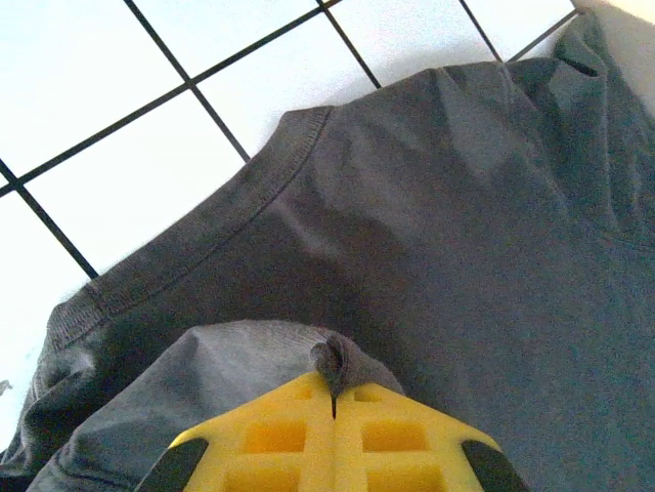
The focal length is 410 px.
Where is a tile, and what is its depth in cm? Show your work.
Position in the image: (117, 194)
Edges: (62, 229), (213, 124)
Span in pixels = √((213 − 62)² + (229 − 124)²) = 184 px
Physical span ≈ 9.4 cm
Depth = focal length × physical span / span in pixels = 410 × 9.4 / 184 = 20.9 cm
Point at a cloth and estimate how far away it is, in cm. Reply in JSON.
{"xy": [455, 219], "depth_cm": 26.9}
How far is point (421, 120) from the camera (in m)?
0.260
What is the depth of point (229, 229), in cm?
21.7
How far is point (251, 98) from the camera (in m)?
0.234
